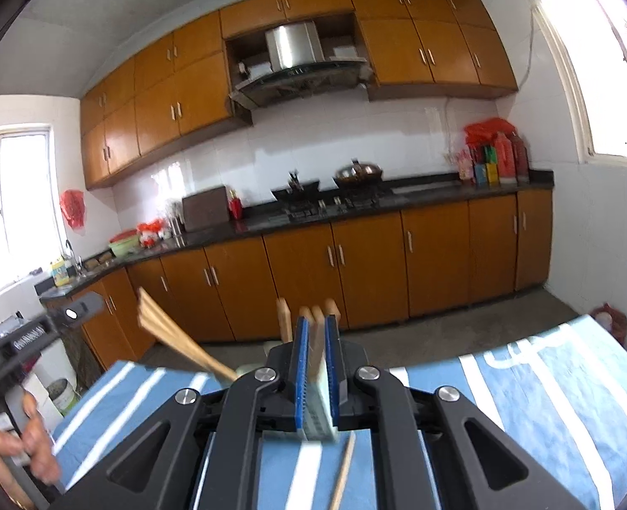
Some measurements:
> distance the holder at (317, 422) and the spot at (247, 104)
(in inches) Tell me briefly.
The holder at (317, 422) and the spot at (247, 104) are 74.1 in apart.
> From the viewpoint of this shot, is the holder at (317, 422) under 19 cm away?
No
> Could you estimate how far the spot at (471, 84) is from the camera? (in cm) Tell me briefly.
In camera coordinates, the spot at (471, 84) has a depth of 121.3 cm.
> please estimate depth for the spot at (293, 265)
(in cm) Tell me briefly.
Along the camera's viewing axis, the spot at (293, 265) is 145.9 cm out.
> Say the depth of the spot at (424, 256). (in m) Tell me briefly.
In this image, the depth of the spot at (424, 256) is roughly 1.376 m.
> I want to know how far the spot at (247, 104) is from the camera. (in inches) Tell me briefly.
From the viewpoint of this photo, the spot at (247, 104) is 62.0 in away.
